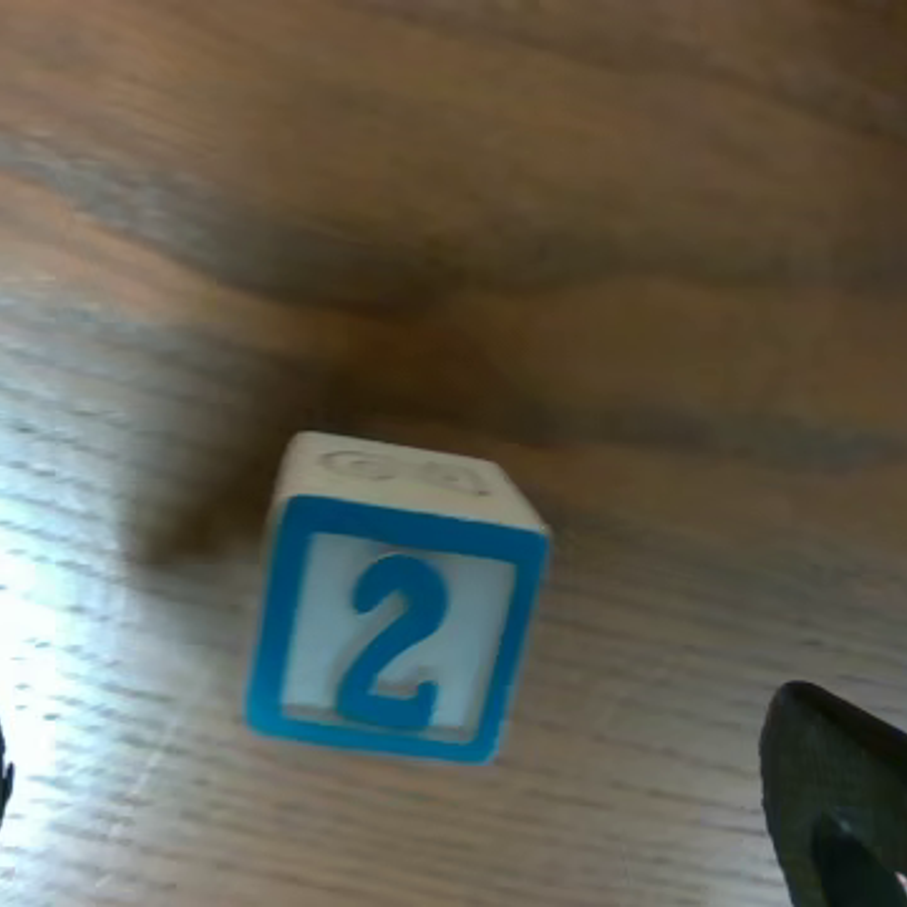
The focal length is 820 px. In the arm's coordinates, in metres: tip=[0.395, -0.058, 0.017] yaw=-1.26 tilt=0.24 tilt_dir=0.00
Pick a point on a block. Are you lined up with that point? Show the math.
Block: at (409, 545)
Spot straight below the gripper: (368, 750)
Offset right in the picture ≈ 0.004 m
Offset up in the picture ≈ 0.026 m
Picture right, in the arm's axes = (cos(yaw), sin(yaw)) = (cos(-1.26), sin(-1.26)) = (0.306, -0.952)
Picture up, in the arm's axes = (-sin(yaw), cos(yaw)) = (0.952, 0.306)
Move = offset right * picture right + offset up * picture up = 0.004 * (0.306, -0.952) + 0.026 * (0.952, 0.306) = (0.026, 0.004) m
Goal = tip + move = (0.395, -0.058) + (0.026, 0.004) = (0.421, -0.054) m
Length of the move = sqrt(0.026^2 + 0.004^2) = 0.026 m
Lined up (within 0.02 m)? 0.026 >= 0.02, so no
